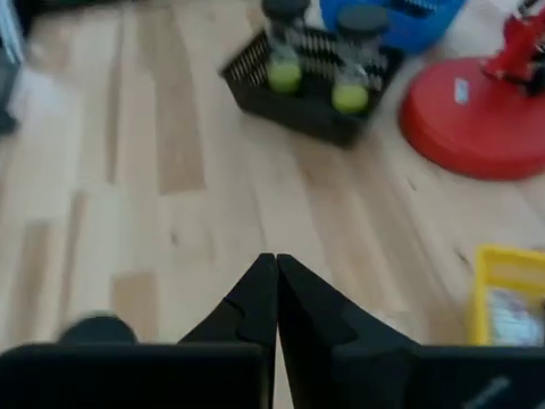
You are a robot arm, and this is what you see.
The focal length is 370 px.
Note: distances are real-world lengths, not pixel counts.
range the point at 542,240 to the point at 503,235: 0.028 metres
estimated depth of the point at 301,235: 0.316 metres
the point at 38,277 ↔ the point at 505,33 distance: 0.444 metres
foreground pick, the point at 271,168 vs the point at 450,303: the point at 450,303
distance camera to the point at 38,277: 0.298 metres
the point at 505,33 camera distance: 0.322 metres
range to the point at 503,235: 0.310 metres
